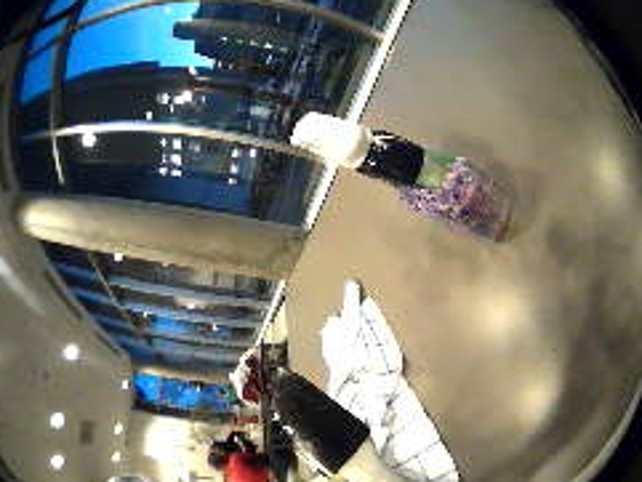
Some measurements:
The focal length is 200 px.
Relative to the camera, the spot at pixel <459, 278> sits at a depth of 255 mm.
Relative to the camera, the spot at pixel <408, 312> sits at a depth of 326 mm.
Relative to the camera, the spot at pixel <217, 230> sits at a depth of 1641 mm.
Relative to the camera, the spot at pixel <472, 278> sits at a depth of 236 mm.
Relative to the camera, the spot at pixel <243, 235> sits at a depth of 1736 mm.
